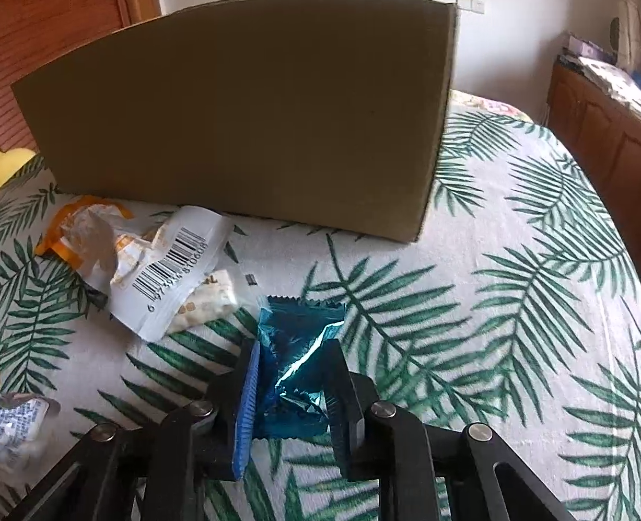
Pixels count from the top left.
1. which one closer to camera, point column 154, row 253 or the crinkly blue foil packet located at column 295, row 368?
the crinkly blue foil packet located at column 295, row 368
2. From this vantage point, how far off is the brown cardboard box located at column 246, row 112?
approx. 0.133 m
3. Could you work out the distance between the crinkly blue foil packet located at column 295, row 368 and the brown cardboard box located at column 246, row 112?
approx. 0.112 m
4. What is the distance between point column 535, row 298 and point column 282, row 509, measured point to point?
approx. 0.156 m
